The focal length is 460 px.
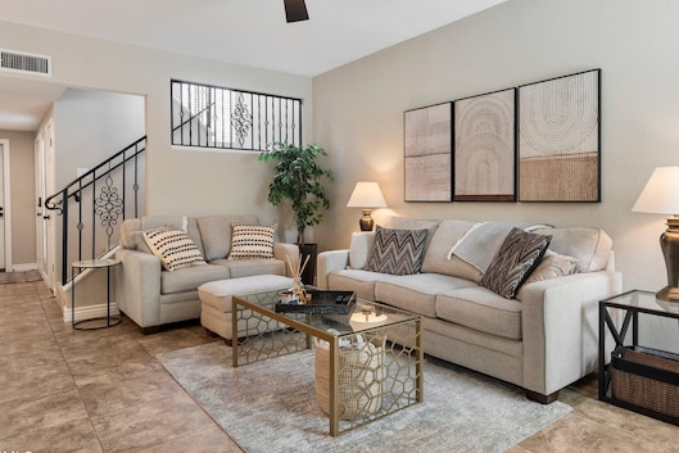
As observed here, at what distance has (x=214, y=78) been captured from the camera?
504 cm

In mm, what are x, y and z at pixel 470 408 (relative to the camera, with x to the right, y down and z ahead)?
(681, 944, 2393)

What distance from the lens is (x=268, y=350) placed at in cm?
331

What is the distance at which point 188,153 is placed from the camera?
493cm

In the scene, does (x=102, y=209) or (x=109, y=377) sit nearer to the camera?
(x=109, y=377)

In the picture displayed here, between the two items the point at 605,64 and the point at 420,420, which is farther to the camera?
the point at 605,64

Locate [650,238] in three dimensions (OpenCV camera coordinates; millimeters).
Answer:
(1924, 70, 2780)

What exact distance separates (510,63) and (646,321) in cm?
208

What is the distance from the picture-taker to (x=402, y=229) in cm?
404

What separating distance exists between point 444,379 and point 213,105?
3.95 m

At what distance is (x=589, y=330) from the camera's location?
2.62m

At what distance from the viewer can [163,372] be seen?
298 centimetres

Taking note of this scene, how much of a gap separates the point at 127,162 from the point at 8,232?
3163mm

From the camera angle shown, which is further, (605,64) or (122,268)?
(122,268)

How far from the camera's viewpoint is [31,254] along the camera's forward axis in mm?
7397

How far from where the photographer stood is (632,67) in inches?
111

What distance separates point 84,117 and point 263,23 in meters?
2.61

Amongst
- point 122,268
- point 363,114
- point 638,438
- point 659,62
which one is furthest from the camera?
point 363,114

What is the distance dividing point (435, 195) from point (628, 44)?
1.87 m

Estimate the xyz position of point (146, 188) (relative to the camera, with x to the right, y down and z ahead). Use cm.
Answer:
(-197, -40, 473)

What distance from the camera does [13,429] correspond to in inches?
89.7

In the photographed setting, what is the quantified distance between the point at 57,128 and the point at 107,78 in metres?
1.18

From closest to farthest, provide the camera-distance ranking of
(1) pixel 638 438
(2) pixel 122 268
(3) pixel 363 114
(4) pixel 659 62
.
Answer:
1. (1) pixel 638 438
2. (4) pixel 659 62
3. (2) pixel 122 268
4. (3) pixel 363 114
